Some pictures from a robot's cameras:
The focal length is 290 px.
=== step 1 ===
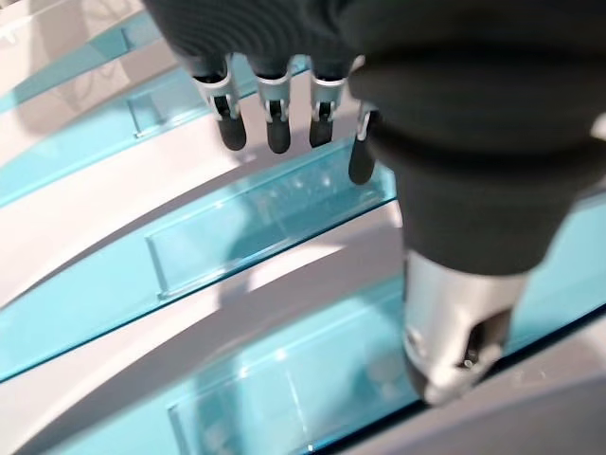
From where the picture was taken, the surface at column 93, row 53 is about 0.32 m away.
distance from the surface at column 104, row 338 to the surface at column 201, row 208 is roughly 0.09 m
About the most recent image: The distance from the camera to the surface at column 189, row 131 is 0.24 m.
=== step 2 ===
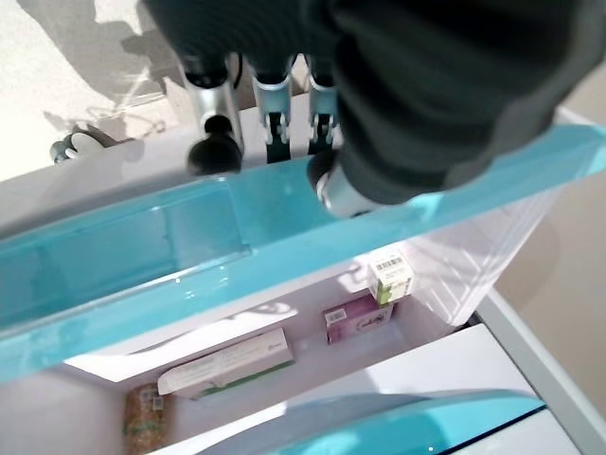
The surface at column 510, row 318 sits 0.24 m from the camera.
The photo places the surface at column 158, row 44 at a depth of 0.56 m.
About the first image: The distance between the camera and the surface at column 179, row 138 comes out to 0.24 m.
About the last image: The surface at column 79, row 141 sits 0.59 m from the camera.
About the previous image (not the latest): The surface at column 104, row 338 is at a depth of 0.17 m.
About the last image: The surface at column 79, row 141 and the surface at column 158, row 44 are 0.25 m apart.
